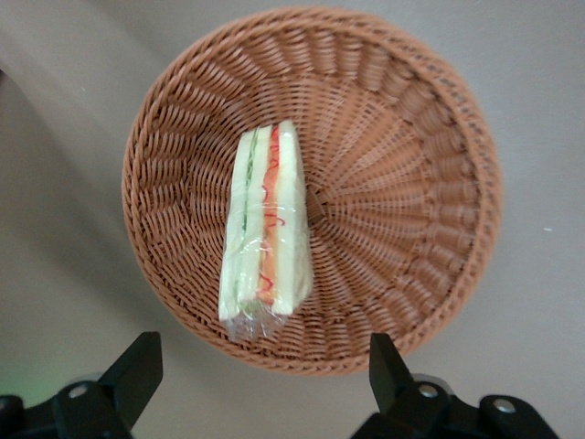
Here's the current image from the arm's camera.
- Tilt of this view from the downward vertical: 19°
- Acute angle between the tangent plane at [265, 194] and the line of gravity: 47°
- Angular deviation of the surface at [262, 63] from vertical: 28°
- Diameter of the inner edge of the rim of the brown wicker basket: 27.4 cm
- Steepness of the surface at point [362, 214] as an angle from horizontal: 2°
